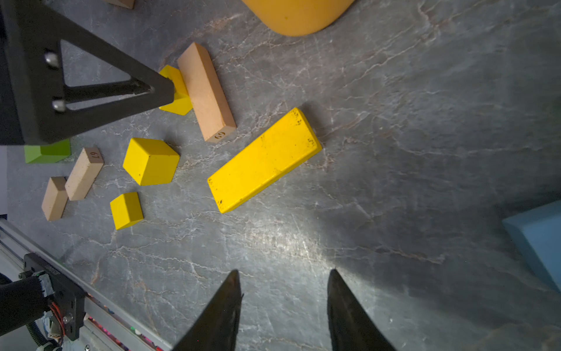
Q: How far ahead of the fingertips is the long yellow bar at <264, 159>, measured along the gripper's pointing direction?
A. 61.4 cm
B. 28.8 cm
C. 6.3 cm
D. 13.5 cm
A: C
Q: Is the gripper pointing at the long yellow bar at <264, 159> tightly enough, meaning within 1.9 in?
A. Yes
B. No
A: A
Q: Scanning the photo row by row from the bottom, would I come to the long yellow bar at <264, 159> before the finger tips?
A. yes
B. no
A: B
